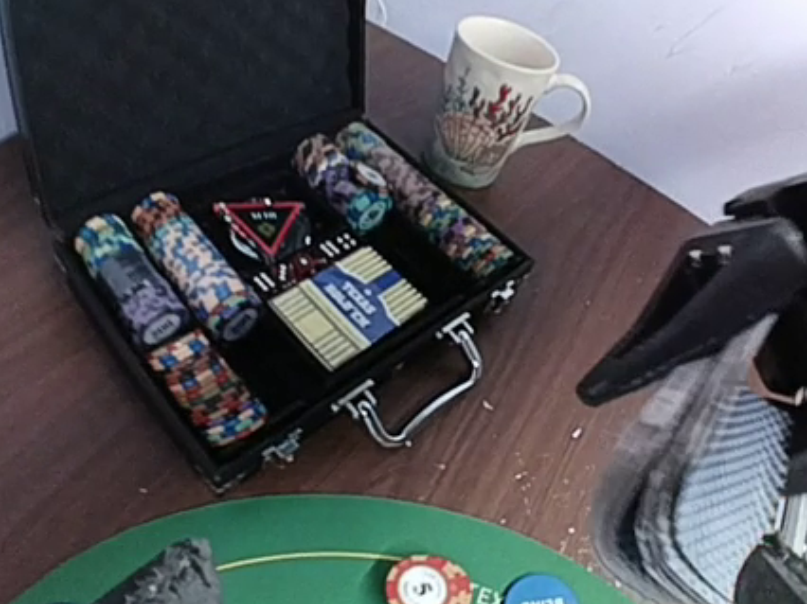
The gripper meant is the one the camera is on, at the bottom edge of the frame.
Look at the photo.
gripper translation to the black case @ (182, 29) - Left 0.208 meters, up 0.068 meters, forward 0.358 meters
